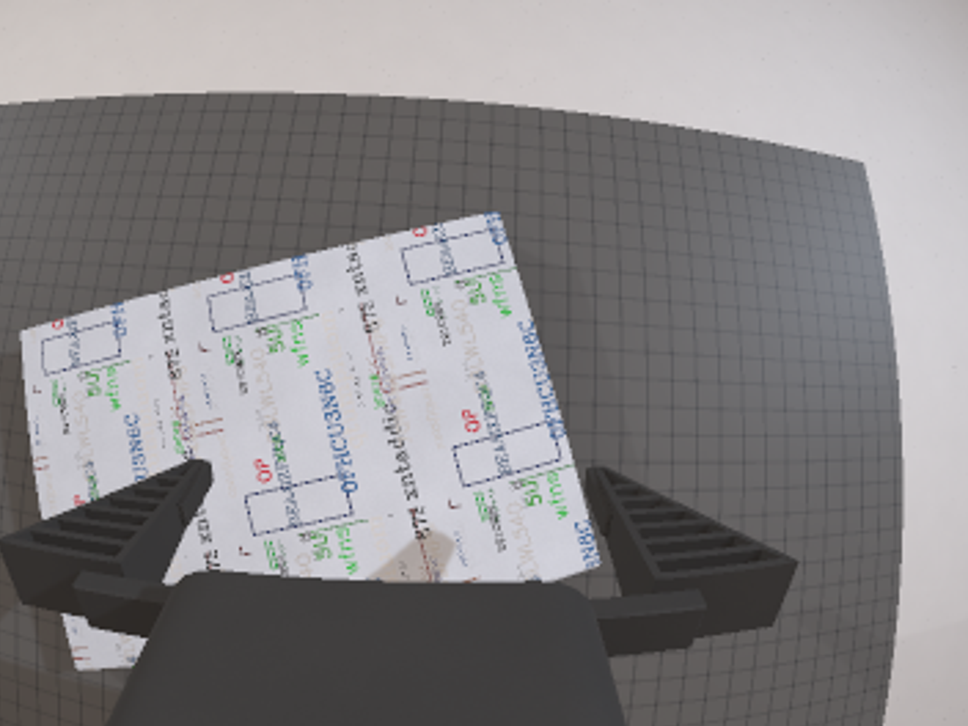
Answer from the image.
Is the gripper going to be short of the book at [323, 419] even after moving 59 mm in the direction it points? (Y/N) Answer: N
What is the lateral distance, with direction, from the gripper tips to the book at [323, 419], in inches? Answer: Roughly 1.0 in left.
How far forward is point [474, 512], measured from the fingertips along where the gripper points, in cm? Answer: Looks like 2.0 cm.
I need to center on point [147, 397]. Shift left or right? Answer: Going by the photo, left.
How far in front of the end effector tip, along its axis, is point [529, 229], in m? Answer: Something like 0.093 m.
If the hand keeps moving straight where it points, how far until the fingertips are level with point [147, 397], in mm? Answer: It's 36 mm.
